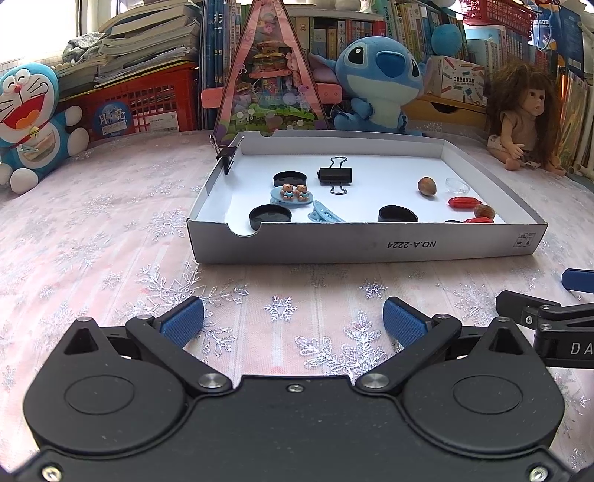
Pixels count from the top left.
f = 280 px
Measured in 3D, the distance from the point at 251,327 to the point at 365,401 is 101 millimetres.
Of the point at 433,153 and the point at 454,238, the one sitting further away is the point at 433,153.
The depth of the point at 473,193 exceeds that of the point at 155,310 by 132 millimetres.
The estimated depth of the point at 511,349 from the camera is 67 millimetres.
